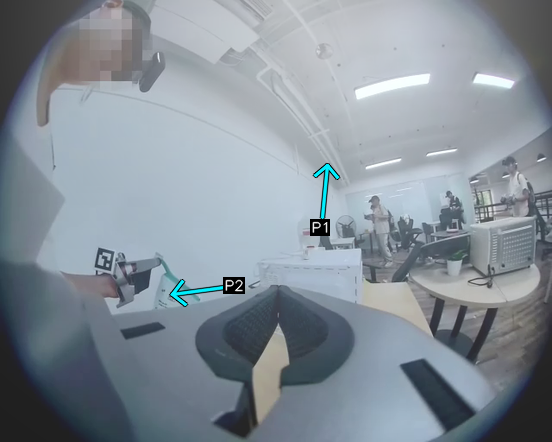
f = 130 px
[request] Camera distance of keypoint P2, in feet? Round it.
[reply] around 1 ft
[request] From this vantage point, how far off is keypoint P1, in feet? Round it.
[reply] around 14 ft
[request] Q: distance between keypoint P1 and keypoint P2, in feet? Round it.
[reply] around 16 ft
